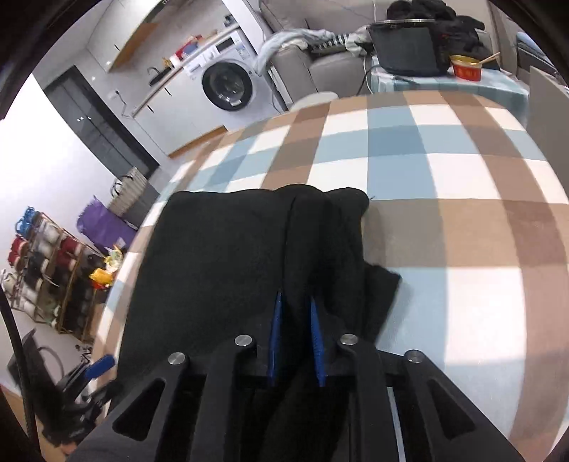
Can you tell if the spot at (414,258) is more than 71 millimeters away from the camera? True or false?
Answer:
true
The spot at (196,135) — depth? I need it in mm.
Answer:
Approximately 2201 millimeters.
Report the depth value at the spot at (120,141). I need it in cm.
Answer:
Maybe 197.8 centimeters.
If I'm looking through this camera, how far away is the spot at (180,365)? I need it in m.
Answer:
Somewhere near 0.062 meters.
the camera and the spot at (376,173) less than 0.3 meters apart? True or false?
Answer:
true
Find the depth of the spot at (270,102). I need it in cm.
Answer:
Roughly 156.2 centimeters from the viewpoint.
